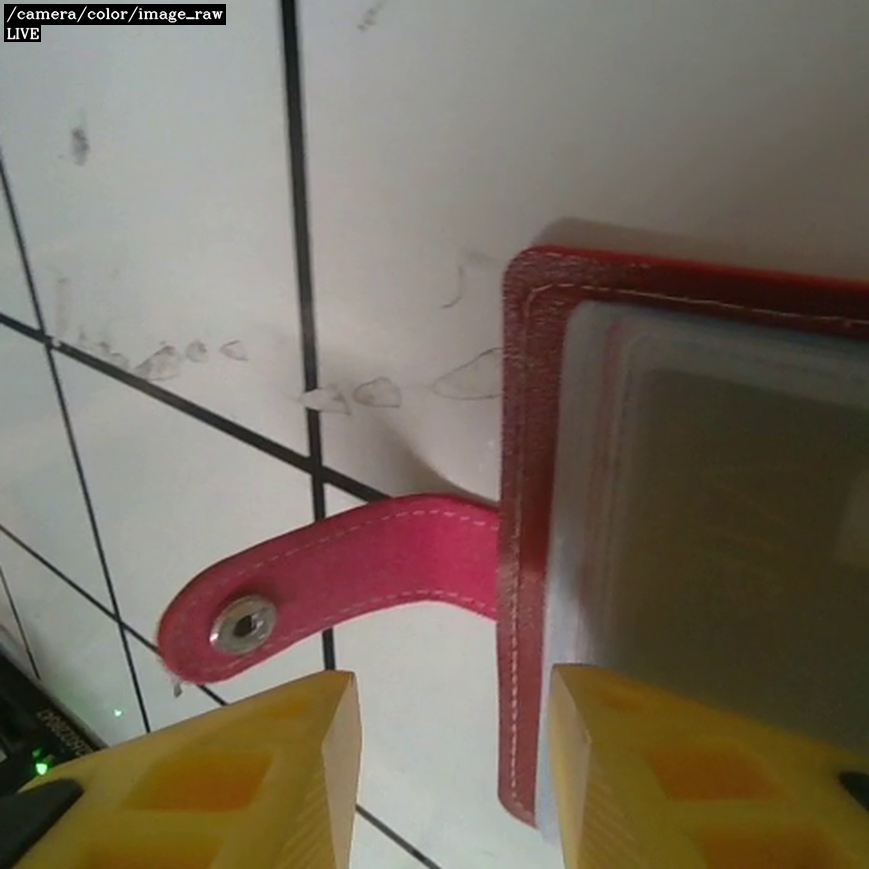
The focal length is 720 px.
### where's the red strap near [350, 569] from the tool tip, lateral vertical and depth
16 millimeters to the left / 2 millimeters up / 26 millimeters forward

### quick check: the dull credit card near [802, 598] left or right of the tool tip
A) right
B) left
A) right

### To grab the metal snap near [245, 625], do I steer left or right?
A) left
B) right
A) left

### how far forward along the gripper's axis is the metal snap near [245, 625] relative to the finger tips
15 millimeters

